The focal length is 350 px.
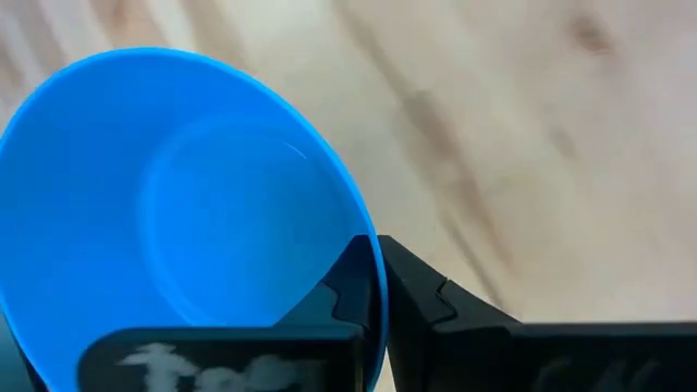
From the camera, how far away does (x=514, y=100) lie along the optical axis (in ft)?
0.471

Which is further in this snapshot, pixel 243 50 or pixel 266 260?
pixel 243 50

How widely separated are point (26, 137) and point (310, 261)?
91 mm

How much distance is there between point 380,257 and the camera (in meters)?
0.088

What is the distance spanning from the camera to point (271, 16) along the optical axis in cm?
18.7

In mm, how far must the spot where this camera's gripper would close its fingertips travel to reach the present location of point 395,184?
63

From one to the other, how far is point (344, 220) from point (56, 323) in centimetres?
9.8

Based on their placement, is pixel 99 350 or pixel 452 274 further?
pixel 452 274

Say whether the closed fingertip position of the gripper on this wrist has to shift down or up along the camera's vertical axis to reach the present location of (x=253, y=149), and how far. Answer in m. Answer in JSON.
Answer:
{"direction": "up", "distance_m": 0.034}

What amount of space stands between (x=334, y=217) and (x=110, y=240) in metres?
0.082

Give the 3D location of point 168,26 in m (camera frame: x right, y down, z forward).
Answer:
(-0.110, -0.103, 0.217)

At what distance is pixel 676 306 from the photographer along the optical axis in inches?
5.01

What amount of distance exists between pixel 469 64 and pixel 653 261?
10.2 centimetres

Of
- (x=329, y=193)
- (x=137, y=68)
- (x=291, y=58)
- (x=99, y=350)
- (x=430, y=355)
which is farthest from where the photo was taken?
(x=291, y=58)

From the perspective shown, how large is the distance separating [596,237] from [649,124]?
0.147ft

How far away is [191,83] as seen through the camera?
0.332ft

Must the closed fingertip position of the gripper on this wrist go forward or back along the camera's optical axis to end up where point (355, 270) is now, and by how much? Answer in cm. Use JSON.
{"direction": "back", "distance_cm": 2.8}

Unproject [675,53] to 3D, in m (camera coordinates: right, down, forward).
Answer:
(0.115, -0.049, 0.122)

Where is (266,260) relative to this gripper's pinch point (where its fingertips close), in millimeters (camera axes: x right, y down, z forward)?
(-40, 6, 22)

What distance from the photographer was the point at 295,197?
0.125 meters

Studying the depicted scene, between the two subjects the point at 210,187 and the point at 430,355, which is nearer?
the point at 430,355

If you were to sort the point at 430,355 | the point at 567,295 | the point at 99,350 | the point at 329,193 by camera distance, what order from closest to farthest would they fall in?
the point at 99,350 < the point at 430,355 < the point at 329,193 < the point at 567,295

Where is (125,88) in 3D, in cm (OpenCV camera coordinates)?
(-6.3, -3.0, 10.0)

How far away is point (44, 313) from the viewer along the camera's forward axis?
0.111 meters

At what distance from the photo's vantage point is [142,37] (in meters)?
0.228

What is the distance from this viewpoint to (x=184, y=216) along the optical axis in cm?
13.3

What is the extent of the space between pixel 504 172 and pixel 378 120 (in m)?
0.061
